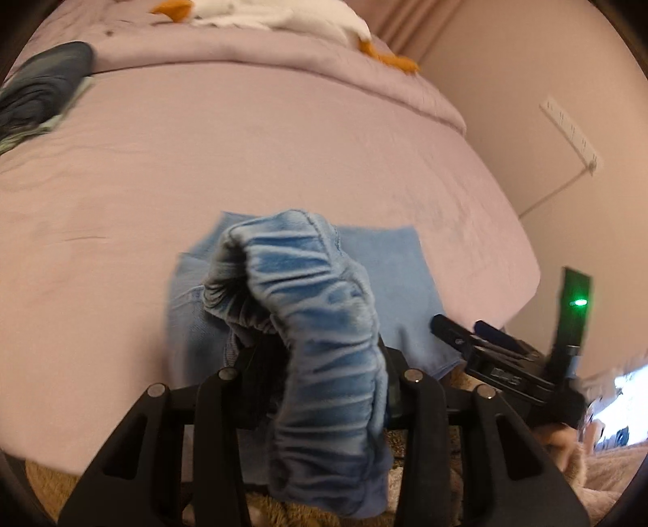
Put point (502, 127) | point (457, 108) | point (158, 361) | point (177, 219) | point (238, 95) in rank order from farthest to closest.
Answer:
point (457, 108) → point (502, 127) → point (238, 95) → point (177, 219) → point (158, 361)

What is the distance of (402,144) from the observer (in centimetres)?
46.8

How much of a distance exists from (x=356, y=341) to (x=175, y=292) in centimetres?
16.2

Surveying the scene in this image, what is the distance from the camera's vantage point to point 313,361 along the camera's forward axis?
0.240 feet

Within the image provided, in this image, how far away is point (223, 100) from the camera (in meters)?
0.314

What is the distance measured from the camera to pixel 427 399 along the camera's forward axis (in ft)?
0.199

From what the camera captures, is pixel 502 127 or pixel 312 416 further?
pixel 502 127

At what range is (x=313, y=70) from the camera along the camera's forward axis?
47.9 centimetres

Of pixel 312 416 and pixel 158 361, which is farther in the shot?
pixel 158 361

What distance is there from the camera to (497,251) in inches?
17.12

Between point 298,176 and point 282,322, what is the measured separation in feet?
0.818

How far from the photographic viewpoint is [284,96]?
1.259ft

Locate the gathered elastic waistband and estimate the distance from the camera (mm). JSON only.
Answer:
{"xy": [324, 324], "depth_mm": 76}

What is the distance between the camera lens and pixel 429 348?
249 mm

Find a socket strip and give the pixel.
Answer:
(571, 134)

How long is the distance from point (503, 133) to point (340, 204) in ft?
4.051

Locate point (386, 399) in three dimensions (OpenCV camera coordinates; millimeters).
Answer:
(20, 42, 68)

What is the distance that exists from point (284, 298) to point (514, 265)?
0.592 meters

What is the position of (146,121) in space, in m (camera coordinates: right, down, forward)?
(-0.247, -0.200, 0.237)
